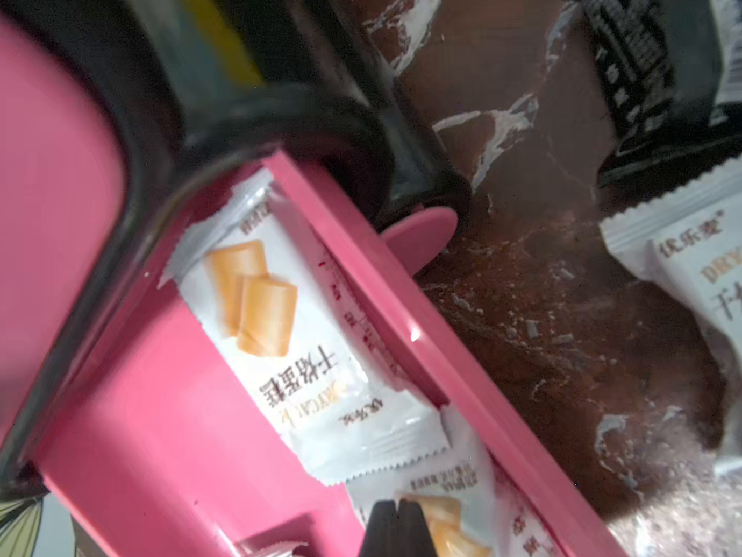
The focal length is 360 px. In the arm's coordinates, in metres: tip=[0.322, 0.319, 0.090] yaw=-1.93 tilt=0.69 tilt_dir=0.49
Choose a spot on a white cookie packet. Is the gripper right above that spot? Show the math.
White cookie packet: pixel (478, 531)
Where the gripper would land: (486, 432)
Gap right in the image ~ 0.018 m (measured in the arm's xy plane; from this camera angle, the point appears left of the landing spot)
Gap up in the image ~ -0.003 m
Image right, in the arm's axes = (cos(yaw), sin(yaw)) = (cos(-1.93), sin(-1.93)) = (-0.352, -0.936)
Image up, in the arm's axes = (-sin(yaw), cos(yaw)) = (0.936, -0.352)
Move = gap right * image right + gap up * image up = 0.018 * (-0.352, -0.936) + (-0.003) * (0.936, -0.352) = (-0.009, -0.016) m
Goal = tip + move = (0.322, 0.319) + (-0.009, -0.016) = (0.313, 0.303) m
Length of the move = sqrt((-0.009)**2 + (-0.016)**2) = 0.018 m
Lined up (within 0.02 m)? 0.018 < 0.02, so yes
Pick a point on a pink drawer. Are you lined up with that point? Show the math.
Pink drawer: pixel (154, 431)
Where the gripper would land: (486, 432)
Gap right in the image ~ -0.129 m
Gap up in the image ~ -0.001 m
Image right, in the arm's axes = (cos(yaw), sin(yaw)) = (cos(-1.93), sin(-1.93)) = (-0.352, -0.936)
Image up, in the arm's axes = (-sin(yaw), cos(yaw)) = (0.936, -0.352)
Move = gap right * image right + gap up * image up = -0.129 * (-0.352, -0.936) + (-0.001) * (0.936, -0.352) = (0.044, 0.121) m
Goal = tip + move = (0.322, 0.319) + (0.044, 0.121) = (0.366, 0.440) m
Length of the move = sqrt(0.044**2 + 0.121**2) = 0.129 m
Lined up (within 0.02 m)? 0.129 >= 0.02, so no
